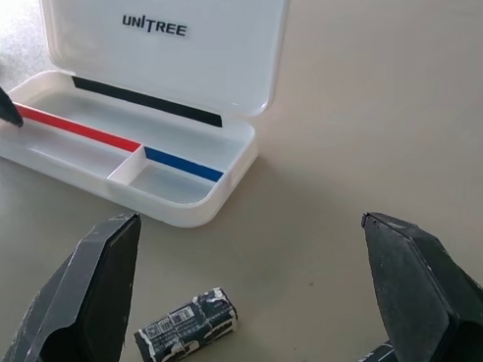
(1) Quick question, how long is the small black-and-silver cylinder at x=188, y=330? (in centimetres)
Solution: 4.3 cm
(2) To grasp the small black-and-silver cylinder at x=188, y=330, what opening width is needed? (in centimetres)
Solution: 1.9 cm
(3) the depth at the pencil case at x=159, y=107? (in centimetres)
Solution: 28.8 cm
